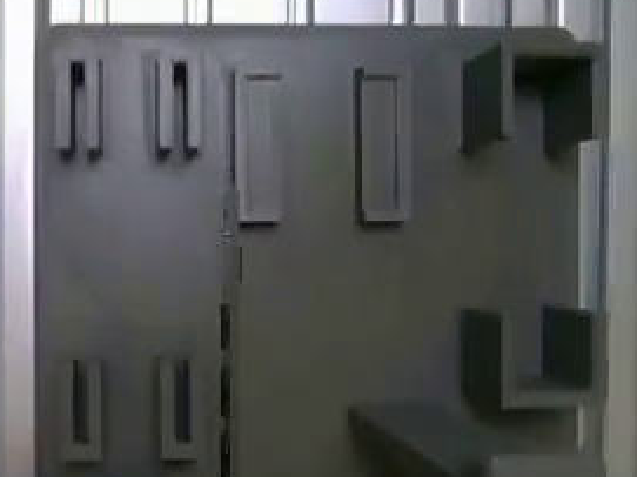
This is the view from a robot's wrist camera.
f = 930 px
lens-to-spot at column 400, row 139 distance: 355 millimeters.
the spot at column 247, row 306 observed depth: 348 millimeters.
direct distance the spot at column 386, row 34–the spot at column 344, row 464: 165 millimeters.
viewer distance to the spot at column 386, row 34: 366 millimeters.
distance camera to the spot at column 593, row 97: 343 millimeters.
depth at the spot at column 304, row 431: 352 millimeters.
measured depth of the spot at column 344, row 464: 356 millimeters.
the spot at column 184, row 377 distance from lens: 342 millimeters.
